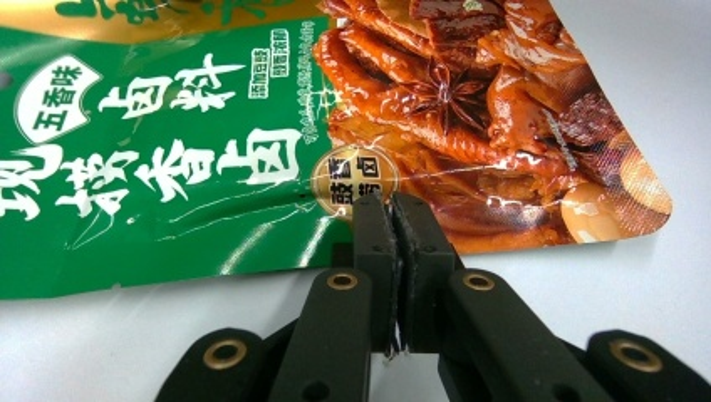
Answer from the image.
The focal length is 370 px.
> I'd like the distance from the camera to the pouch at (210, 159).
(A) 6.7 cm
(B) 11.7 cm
B
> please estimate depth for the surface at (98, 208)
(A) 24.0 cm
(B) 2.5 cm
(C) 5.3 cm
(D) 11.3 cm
D
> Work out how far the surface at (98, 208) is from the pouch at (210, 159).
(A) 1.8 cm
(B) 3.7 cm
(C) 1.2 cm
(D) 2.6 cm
B
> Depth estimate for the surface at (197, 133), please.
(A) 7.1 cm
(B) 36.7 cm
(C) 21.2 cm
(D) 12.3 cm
D
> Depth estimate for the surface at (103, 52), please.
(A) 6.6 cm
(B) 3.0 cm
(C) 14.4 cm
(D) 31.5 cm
C
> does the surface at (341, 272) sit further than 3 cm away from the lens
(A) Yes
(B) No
A
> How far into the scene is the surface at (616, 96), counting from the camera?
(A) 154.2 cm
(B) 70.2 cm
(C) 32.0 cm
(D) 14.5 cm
D
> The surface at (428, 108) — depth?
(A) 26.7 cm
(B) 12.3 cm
B
